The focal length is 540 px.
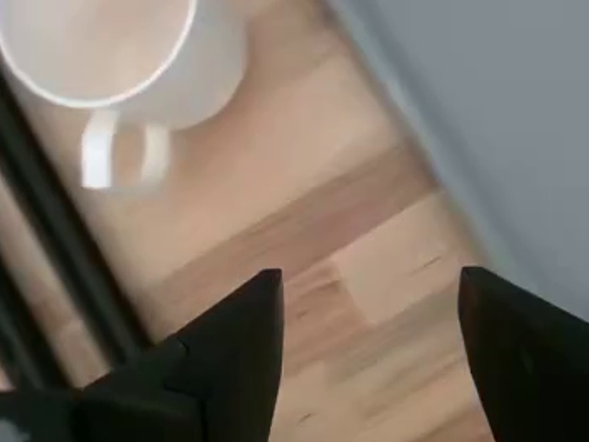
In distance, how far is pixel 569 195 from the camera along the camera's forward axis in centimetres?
25.8

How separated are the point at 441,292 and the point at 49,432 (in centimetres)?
25.5

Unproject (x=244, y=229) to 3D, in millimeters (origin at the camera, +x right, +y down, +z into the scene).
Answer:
(-26, 4, 293)

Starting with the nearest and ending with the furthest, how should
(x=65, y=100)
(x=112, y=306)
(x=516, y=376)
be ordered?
(x=516, y=376)
(x=65, y=100)
(x=112, y=306)

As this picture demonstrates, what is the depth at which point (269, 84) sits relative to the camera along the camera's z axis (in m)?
0.29

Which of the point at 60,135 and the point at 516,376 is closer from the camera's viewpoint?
the point at 516,376

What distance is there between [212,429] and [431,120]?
0.759 ft

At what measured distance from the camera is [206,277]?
0.30 meters

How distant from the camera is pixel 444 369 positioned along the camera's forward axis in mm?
274

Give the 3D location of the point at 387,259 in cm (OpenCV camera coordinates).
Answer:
(4.9, 2.0, 27.8)

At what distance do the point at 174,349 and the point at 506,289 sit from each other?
0.06 metres

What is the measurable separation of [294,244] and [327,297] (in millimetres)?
33

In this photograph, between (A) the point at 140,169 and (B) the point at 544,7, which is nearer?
(B) the point at 544,7

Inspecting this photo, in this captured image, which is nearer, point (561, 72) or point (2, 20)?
point (2, 20)

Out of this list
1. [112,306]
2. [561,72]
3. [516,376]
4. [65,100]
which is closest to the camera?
[516,376]

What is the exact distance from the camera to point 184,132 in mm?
298

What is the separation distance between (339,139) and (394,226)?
53mm

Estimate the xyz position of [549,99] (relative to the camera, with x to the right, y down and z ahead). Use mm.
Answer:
(127, -61, 258)

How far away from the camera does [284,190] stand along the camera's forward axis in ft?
0.94

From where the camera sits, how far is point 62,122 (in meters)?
0.31

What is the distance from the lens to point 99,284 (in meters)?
0.30

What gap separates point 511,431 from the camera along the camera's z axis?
0.275ft

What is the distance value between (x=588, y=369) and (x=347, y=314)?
0.22 m
